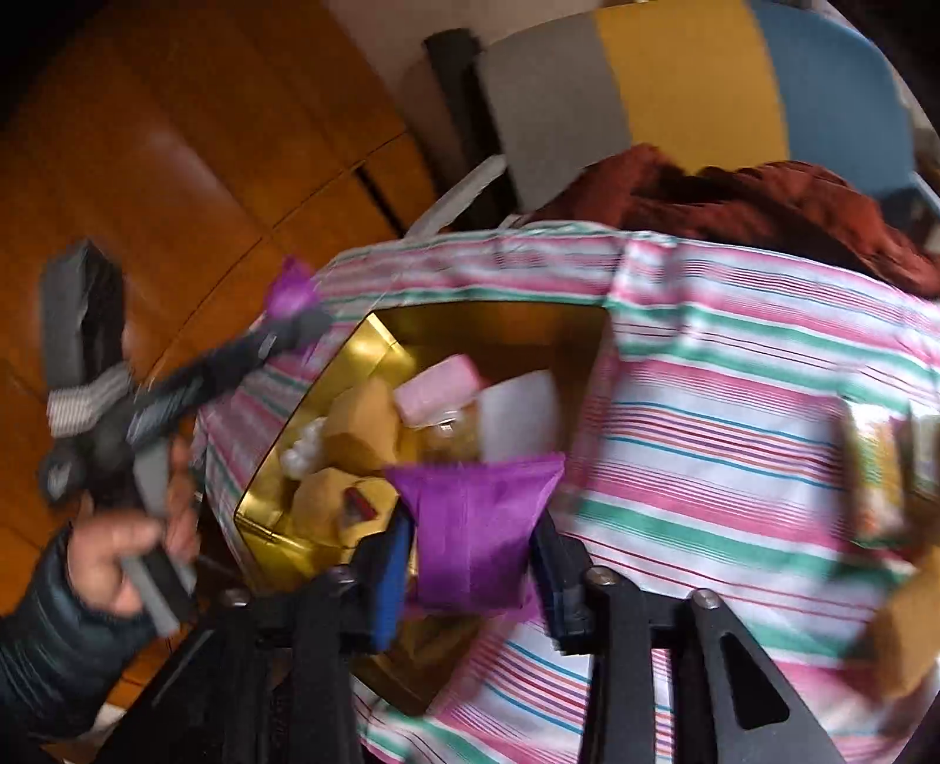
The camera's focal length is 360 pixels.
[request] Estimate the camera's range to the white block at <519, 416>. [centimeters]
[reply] About 25.8 cm.
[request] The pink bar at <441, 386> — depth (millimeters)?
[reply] Estimated at 297 mm.
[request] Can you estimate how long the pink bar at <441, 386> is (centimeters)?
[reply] around 7.5 cm
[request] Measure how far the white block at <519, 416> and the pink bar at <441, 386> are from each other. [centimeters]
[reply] My estimate is 7.4 cm.
